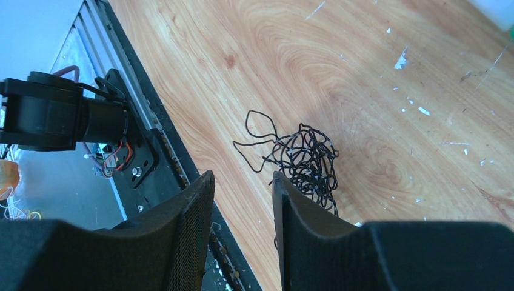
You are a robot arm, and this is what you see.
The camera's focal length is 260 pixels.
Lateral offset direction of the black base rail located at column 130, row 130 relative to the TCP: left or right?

left

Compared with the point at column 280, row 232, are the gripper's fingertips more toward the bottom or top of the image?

top

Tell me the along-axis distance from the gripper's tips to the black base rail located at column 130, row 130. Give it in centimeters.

approx. 18.1 cm

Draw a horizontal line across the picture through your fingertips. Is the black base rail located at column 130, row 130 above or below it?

above

